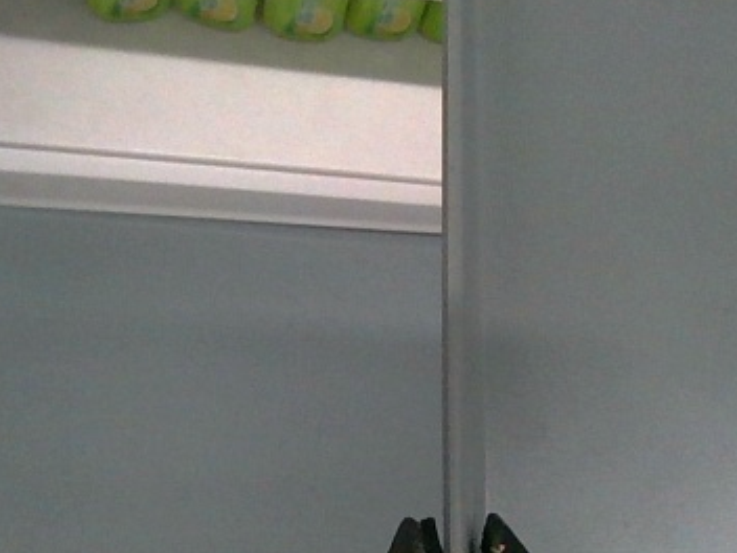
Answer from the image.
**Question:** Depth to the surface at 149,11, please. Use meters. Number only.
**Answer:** 0.965

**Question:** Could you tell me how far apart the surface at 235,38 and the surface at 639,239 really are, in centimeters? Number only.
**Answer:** 94.0

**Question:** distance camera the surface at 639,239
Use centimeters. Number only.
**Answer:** 12.4

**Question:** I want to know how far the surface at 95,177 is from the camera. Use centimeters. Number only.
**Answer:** 91.6

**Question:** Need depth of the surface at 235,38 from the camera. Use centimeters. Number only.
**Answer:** 100.4

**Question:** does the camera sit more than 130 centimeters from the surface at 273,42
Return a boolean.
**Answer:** False

